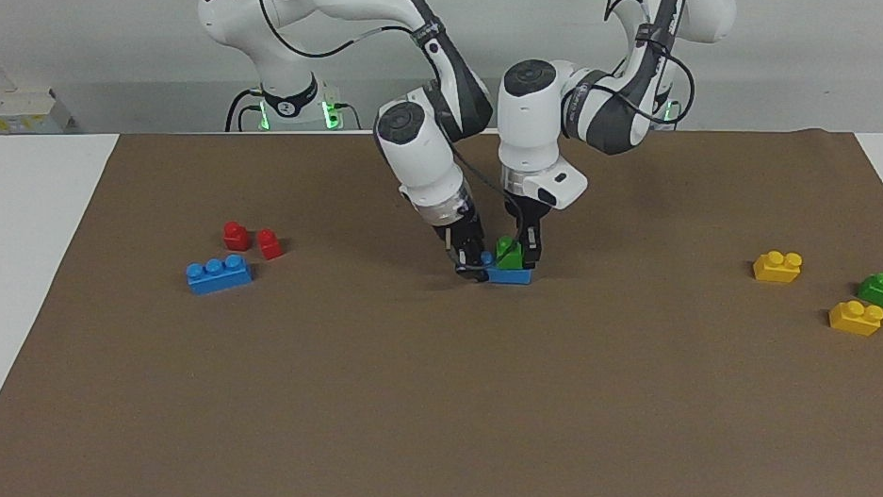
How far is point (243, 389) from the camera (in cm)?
90.2
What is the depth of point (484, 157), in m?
1.204
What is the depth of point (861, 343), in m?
0.969
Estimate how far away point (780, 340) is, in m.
0.966
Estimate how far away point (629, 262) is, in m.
1.057
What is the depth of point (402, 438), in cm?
86.5
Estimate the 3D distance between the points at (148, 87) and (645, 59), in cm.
172.6
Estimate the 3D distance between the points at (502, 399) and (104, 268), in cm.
73.9
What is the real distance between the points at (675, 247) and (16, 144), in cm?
133.7
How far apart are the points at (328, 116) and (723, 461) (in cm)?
107.8
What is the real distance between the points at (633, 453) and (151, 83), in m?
1.822
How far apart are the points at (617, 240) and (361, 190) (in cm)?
50.5
